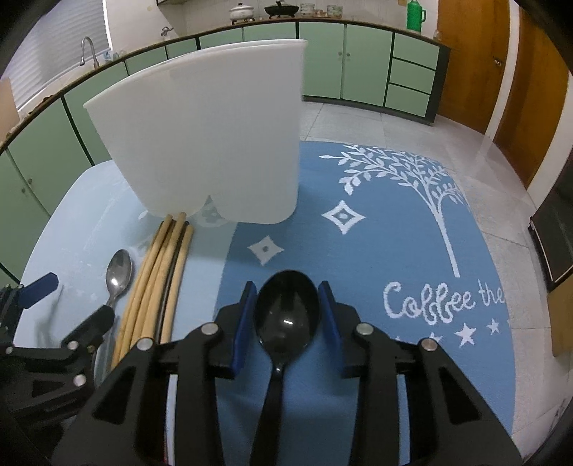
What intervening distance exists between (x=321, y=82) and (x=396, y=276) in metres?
1.843

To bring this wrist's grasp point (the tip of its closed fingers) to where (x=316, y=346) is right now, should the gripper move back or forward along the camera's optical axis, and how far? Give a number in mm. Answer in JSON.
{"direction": "back", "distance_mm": 20}

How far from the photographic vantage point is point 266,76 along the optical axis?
7.6cm

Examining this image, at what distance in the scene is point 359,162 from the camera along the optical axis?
20.4 centimetres

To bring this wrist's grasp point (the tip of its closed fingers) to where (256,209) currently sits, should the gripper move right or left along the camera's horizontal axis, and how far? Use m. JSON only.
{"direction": "left", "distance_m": 0.022}

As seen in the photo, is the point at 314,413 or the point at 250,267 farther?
the point at 250,267

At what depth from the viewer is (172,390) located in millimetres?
89

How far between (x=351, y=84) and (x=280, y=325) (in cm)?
186.2

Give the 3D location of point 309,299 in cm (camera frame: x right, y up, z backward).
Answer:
(1.2, -3.4, -11.1)

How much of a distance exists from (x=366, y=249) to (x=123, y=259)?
18.9 cm

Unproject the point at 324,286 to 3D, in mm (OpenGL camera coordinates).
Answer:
(20, -28, -114)

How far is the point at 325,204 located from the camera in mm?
171

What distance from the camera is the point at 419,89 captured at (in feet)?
3.947

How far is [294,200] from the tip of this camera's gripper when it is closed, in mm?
66

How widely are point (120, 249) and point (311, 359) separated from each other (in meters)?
0.168

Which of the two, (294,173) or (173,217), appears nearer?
(294,173)

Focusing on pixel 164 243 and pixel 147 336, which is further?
pixel 164 243

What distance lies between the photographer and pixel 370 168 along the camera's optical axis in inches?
7.80

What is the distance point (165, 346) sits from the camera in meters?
0.069

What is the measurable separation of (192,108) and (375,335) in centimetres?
12.7

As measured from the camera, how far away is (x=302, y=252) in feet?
0.480

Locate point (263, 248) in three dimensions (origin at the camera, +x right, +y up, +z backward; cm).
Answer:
(-1.6, -0.9, -14.9)

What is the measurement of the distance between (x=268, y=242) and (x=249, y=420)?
0.115 m

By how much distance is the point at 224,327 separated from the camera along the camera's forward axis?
80 millimetres

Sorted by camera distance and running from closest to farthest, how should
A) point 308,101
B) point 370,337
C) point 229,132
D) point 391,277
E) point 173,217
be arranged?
1. point 370,337
2. point 229,132
3. point 391,277
4. point 173,217
5. point 308,101

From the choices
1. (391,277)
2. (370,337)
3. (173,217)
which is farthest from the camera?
(173,217)

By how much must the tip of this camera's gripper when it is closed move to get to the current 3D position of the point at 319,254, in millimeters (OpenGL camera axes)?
(20, 23, -15)
